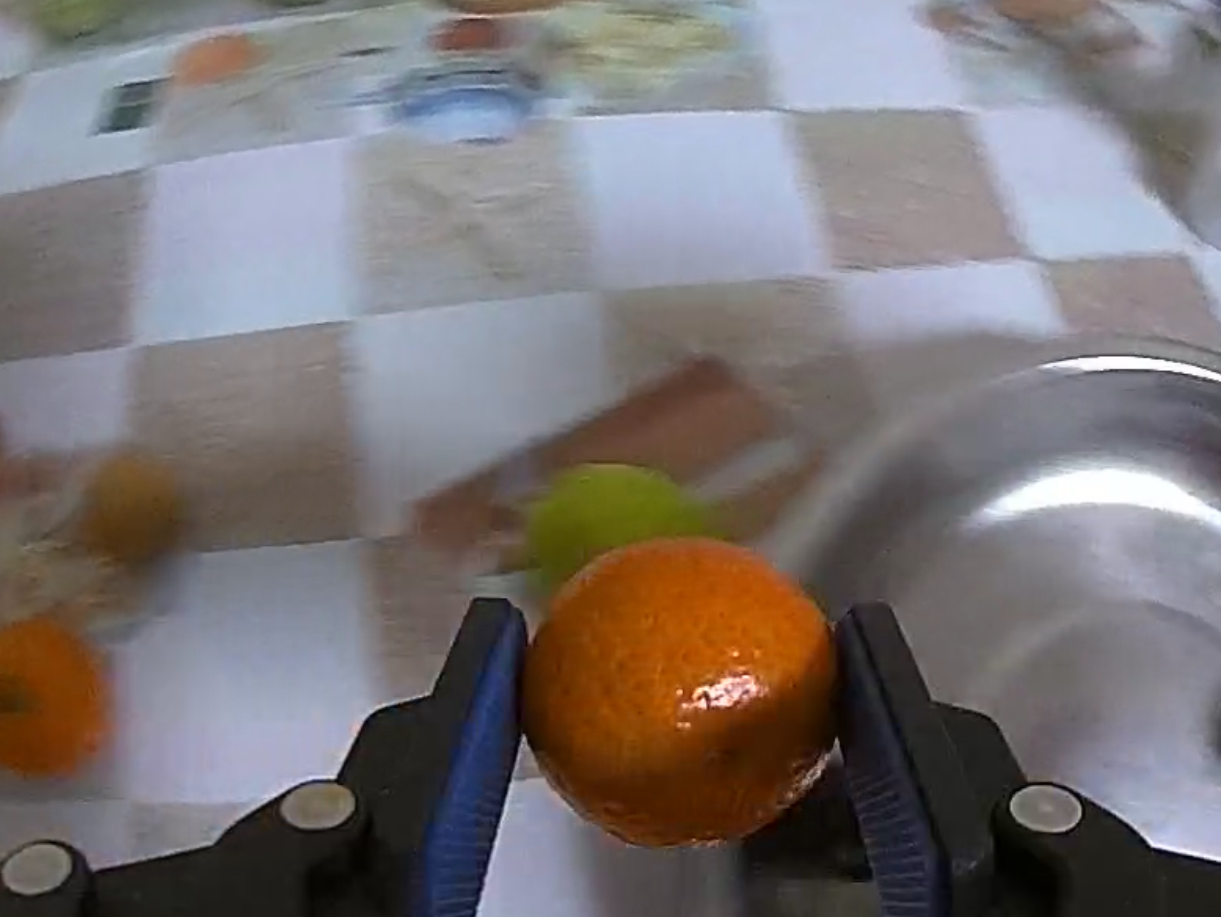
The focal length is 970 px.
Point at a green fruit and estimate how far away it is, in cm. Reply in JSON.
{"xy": [594, 509], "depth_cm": 19.9}
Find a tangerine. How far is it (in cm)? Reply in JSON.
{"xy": [681, 664], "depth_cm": 10.3}
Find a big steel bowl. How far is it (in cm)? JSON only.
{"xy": [1100, 537], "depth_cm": 24.0}
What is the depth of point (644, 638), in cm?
10.4
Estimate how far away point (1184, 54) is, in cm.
34.5
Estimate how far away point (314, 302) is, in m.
0.252
